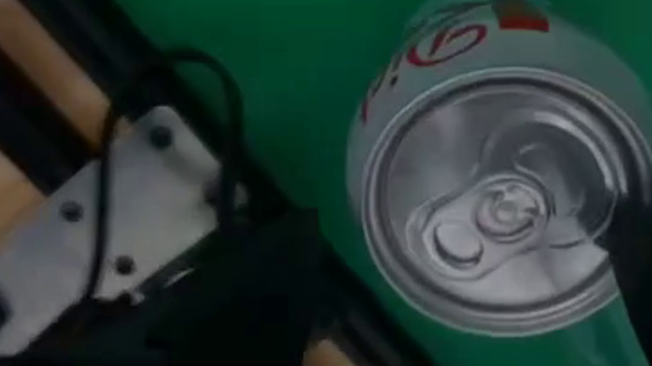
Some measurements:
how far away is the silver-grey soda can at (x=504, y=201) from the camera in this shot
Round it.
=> Its depth is about 4 inches.
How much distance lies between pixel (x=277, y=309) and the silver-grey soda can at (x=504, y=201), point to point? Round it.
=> Around 2 inches, point to point.
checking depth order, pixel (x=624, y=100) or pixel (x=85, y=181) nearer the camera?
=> Pixel (x=624, y=100) is the nearer one.
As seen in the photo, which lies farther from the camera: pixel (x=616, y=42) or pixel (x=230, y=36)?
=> It would be pixel (x=230, y=36).
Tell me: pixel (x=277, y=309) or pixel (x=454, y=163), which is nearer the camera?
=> Should be pixel (x=277, y=309).
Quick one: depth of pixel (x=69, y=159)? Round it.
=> Roughly 10 inches from the viewpoint.
